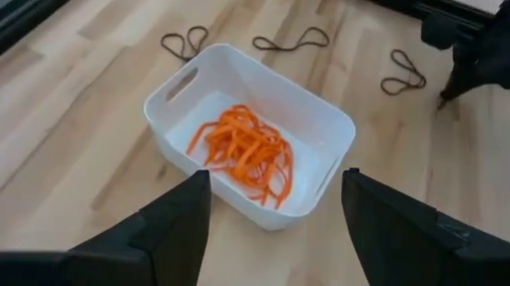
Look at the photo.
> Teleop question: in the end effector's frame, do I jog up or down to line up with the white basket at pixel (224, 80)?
down
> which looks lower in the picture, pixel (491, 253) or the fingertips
pixel (491, 253)
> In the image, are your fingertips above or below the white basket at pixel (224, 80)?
below
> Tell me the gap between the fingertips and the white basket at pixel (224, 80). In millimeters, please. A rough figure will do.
323
